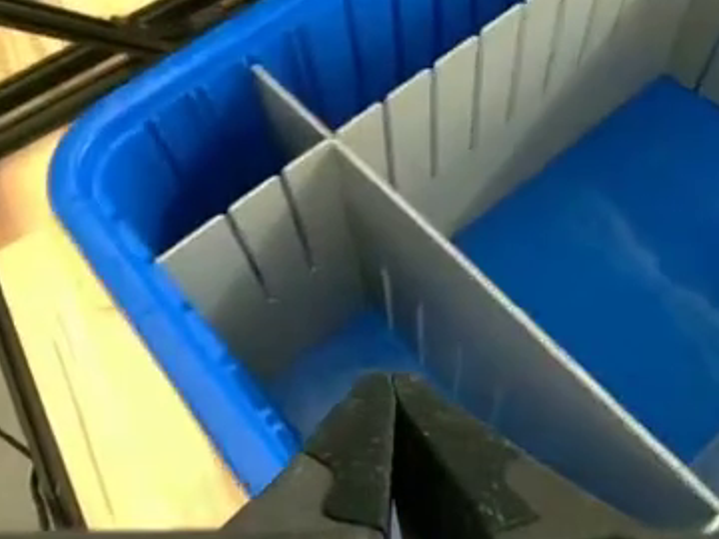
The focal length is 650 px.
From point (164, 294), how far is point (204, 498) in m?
0.24

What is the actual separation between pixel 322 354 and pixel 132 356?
17.5cm

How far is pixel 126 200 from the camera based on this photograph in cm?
29.8

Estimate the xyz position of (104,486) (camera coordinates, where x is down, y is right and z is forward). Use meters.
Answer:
(0.151, -0.178, 0.439)

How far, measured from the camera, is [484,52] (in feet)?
1.08

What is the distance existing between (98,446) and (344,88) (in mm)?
304

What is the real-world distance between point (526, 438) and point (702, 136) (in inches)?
10.98

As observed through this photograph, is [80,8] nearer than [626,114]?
No

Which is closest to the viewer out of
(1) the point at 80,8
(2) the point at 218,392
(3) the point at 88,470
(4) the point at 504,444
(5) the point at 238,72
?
(4) the point at 504,444

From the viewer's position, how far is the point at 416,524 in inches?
3.28

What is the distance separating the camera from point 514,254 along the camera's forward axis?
42.4cm

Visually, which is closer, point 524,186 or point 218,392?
point 218,392

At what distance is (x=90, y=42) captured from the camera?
555 mm

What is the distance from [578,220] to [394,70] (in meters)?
0.16

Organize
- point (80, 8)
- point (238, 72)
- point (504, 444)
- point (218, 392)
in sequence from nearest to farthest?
1. point (504, 444)
2. point (218, 392)
3. point (238, 72)
4. point (80, 8)

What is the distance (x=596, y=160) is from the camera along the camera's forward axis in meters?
0.45

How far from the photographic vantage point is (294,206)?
30.2 centimetres

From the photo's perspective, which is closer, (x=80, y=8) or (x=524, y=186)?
(x=524, y=186)

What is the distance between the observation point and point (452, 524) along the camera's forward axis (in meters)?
0.07

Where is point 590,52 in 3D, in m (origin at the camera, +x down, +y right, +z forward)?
(-0.131, 0.139, 0.398)

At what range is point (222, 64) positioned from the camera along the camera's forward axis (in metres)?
0.30

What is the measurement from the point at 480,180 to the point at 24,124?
1.423 feet

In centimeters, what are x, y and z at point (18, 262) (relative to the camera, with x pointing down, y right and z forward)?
(-0.6, -29.2, 53.9)
